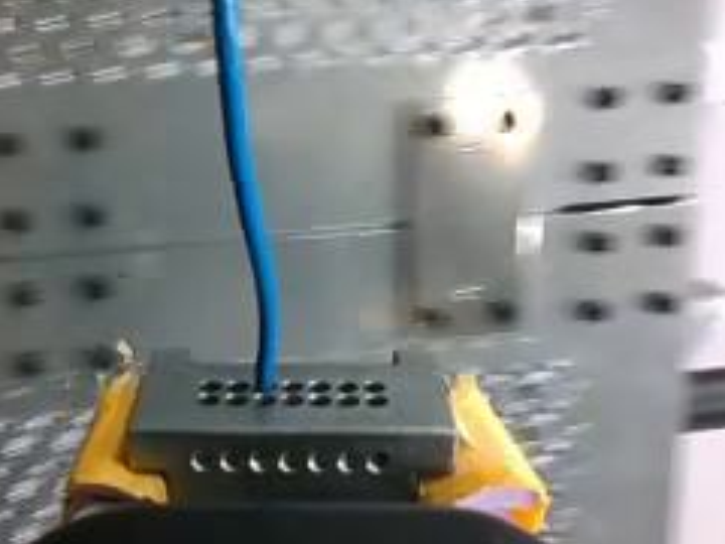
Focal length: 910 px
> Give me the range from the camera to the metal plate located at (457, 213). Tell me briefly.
Estimated at 38 centimeters.
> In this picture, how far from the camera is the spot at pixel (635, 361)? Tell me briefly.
Roughly 42 centimeters.
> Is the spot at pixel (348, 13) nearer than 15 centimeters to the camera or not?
No
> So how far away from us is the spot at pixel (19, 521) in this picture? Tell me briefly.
38 centimeters or so.
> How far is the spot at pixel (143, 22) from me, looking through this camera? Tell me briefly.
That's 35 centimeters.
